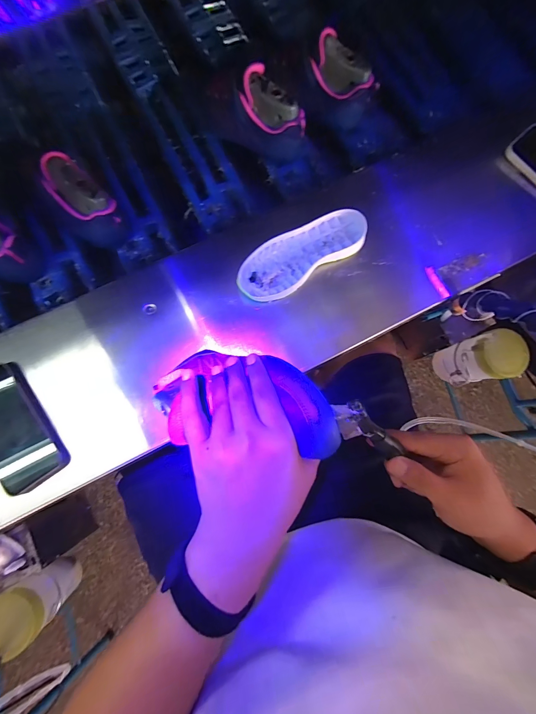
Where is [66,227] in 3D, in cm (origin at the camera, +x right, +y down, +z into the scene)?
(-32.4, -20.7, 50.0)

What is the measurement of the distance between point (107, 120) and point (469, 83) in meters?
0.648

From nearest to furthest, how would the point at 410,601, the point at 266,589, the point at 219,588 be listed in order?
the point at 219,588, the point at 410,601, the point at 266,589

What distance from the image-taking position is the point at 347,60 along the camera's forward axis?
0.464m

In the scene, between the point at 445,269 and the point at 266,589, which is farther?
the point at 445,269

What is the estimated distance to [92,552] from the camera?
1.105 m

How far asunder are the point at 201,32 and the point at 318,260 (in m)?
0.518

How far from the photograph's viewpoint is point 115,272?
0.495 m

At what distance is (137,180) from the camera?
0.531m

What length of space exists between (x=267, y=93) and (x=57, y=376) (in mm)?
520

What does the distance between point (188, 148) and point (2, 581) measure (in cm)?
73.4

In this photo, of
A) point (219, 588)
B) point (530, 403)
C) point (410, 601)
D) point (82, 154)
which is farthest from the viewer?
point (530, 403)

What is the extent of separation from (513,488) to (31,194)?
166.3 cm

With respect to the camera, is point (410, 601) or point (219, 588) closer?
point (219, 588)

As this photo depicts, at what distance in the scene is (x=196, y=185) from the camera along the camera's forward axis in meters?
0.543

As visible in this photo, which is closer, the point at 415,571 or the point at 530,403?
the point at 415,571

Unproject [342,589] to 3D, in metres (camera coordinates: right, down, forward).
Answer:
(0.075, 0.234, 0.314)

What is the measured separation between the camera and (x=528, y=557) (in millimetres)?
282

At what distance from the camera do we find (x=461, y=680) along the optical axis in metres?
0.206

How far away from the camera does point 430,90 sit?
56.9 centimetres

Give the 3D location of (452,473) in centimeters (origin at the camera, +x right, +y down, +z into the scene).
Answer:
(16.9, 10.7, 28.6)

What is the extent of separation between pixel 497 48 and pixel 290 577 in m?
0.933

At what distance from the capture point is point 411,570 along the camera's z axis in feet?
0.975
